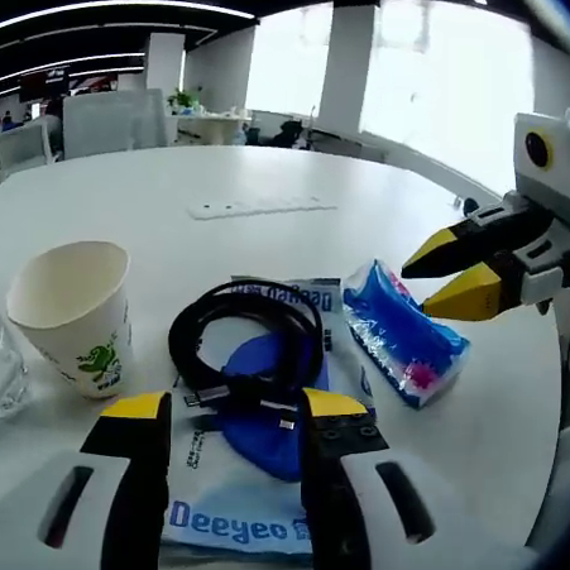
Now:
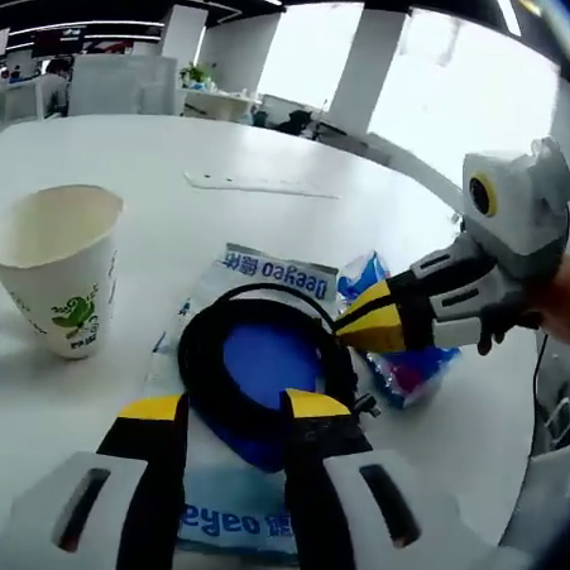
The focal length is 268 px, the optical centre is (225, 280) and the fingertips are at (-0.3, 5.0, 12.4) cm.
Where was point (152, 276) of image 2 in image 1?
[165, 314]
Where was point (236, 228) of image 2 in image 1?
[239, 255]
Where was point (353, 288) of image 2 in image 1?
[358, 298]
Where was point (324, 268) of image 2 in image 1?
[326, 281]
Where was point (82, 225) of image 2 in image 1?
[94, 281]
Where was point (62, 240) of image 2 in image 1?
[78, 298]
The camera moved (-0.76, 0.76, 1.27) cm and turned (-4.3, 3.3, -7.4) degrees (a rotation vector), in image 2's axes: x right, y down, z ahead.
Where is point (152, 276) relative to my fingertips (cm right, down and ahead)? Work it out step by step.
In image 1: (165, 314)
Lens distortion: small
With the camera's turn undone = (165, 314) rotated by (4.3, -3.3, 7.4) degrees = (146, 285)
Parallax in y = 285 - 276 = 9 px, too small to triangulate
Estimated depth ≈ 20.5 cm
Right of the camera = (x - centre x) × depth / focal length = (152 - 225) × 20.5 / 268 = -5.6 cm
Down from the camera = (y - centre y) × depth / focal length = (276 - 280) × 20.5 / 268 = -0.3 cm
From the fingertips = (right, down, depth) - fingertips = (-5.6, -0.3, 20.5) - (-0.3, 5.0, 12.4) = (-5.3, -5.3, 8.1) cm
Would closing now pinch that exact spot? no
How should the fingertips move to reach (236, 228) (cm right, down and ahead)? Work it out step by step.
In image 1: (239, 255)
Lens distortion: small
With the camera's turn undone = (239, 255) rotated by (4.3, -3.3, 7.4) degrees = (228, 236)
Parallax in x = 228 - 236 = -8 px, too small to triangulate
Estimated depth ≈ 28.6 cm
Right of the camera ≈ 1.2 cm
Down from the camera ≈ -5.7 cm
From the fingertips = (right, down, depth) - fingertips = (1.2, -5.7, 28.6) - (-0.3, 5.0, 12.4) = (1.5, -10.7, 16.2) cm
Would closing now pinch that exact spot? no
